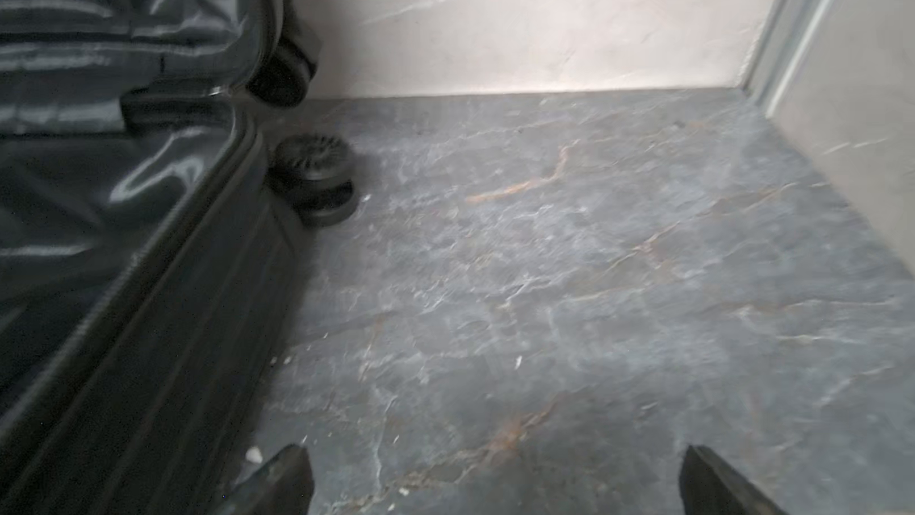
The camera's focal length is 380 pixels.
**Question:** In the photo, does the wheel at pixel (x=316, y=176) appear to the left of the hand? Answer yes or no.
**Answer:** Yes

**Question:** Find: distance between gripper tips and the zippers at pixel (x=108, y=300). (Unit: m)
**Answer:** Roughly 0.133 m

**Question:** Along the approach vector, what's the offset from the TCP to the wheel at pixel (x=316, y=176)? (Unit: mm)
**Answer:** Roughly 181 mm

